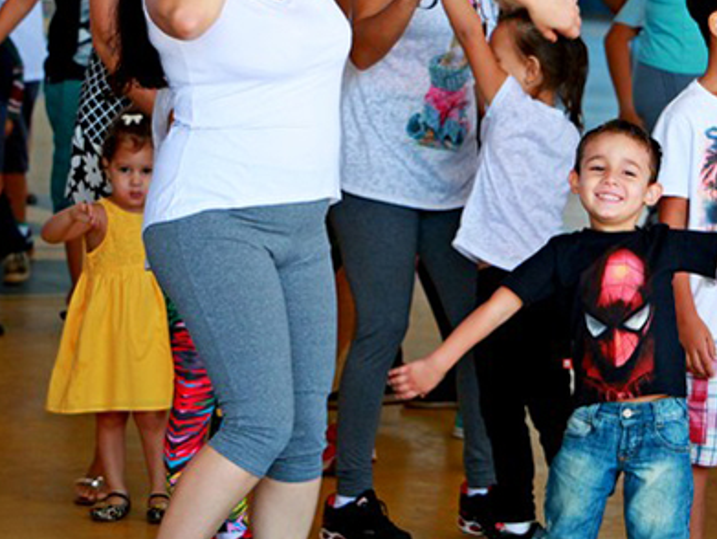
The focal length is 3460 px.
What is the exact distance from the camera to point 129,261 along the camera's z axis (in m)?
8.62

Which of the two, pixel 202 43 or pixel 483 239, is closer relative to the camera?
pixel 202 43

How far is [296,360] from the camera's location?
21.2 ft

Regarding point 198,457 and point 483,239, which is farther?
point 483,239

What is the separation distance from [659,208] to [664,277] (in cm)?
81

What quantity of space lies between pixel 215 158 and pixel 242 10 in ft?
0.90

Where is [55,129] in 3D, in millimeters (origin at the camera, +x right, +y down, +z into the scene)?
(-1019, -473, 11657)

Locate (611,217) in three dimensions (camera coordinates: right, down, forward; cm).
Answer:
(49, -10, 671)

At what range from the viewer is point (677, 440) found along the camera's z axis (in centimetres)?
654

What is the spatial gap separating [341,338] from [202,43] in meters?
4.21

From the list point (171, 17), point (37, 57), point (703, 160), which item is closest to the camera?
point (171, 17)

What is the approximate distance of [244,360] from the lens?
627 centimetres

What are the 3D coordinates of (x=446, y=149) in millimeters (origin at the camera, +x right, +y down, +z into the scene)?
(206, -281, 8086)

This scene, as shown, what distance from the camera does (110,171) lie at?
8.68 metres

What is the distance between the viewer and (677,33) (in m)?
9.71

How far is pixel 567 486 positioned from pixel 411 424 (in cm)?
368

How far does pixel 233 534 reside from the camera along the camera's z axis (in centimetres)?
772

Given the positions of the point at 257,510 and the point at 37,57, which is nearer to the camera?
the point at 257,510

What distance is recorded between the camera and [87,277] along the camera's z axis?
867cm

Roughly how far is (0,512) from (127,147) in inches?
37.7

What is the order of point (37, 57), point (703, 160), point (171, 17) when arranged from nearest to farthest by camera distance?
point (171, 17)
point (703, 160)
point (37, 57)

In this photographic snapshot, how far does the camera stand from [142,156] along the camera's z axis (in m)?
8.63

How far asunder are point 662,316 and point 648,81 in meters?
3.31
